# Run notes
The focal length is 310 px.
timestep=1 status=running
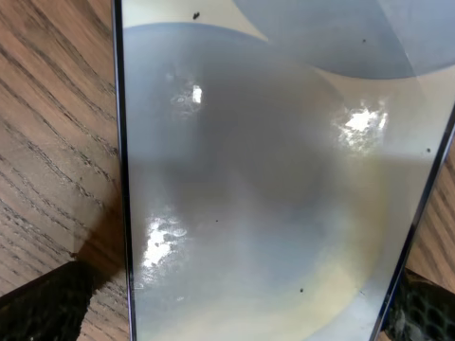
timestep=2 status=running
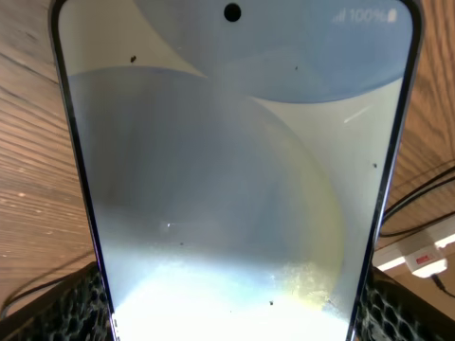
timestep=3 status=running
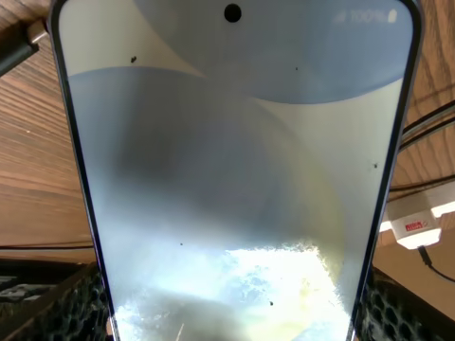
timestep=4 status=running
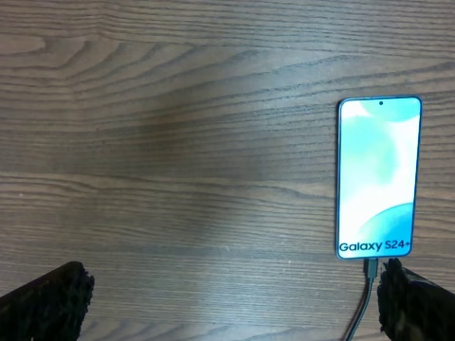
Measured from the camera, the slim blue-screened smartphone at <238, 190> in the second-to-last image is 7.2 centimetres away.
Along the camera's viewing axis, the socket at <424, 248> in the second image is 43.9 centimetres out.
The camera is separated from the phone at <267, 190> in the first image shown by 8.3 centimetres.
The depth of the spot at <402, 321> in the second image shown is 6.7 centimetres.
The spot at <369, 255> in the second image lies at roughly 7.8 centimetres from the camera.
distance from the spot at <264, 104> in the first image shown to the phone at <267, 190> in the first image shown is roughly 2.3 centimetres
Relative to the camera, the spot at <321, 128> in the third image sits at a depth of 6.5 centimetres.
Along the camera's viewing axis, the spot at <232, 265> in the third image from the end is 8.3 centimetres out.
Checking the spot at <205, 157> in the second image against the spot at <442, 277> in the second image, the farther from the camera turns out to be the spot at <442, 277> in the second image.
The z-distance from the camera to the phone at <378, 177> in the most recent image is 28.4 centimetres.
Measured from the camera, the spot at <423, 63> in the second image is 16.0 centimetres away.
